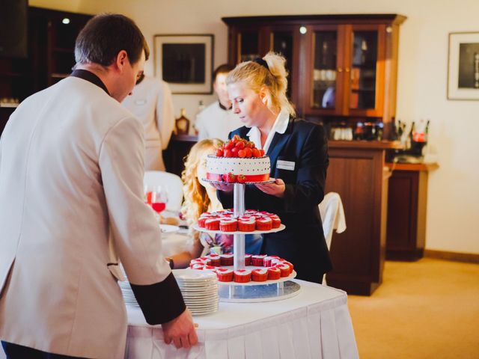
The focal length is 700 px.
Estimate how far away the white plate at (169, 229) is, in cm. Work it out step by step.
Opposite edges: (159, 228), (179, 228)
Actual size ≈ 9.7 cm
Size in pixels = 179 − 159 = 20 px
Distance from the camera = focal length × actual size / size in pixels = 700 × 9.7 / 20 = 339.5 cm
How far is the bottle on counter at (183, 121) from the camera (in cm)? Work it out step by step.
Opposite edges: (183, 108), (181, 135)
Actual size ≈ 23.7 cm
Size in pixels = √((183 − 181)² + (135 − 108)²) = 27 px
Distance from the camera = focal length × actual size / size in pixels = 700 × 23.7 / 27 = 614.4 cm
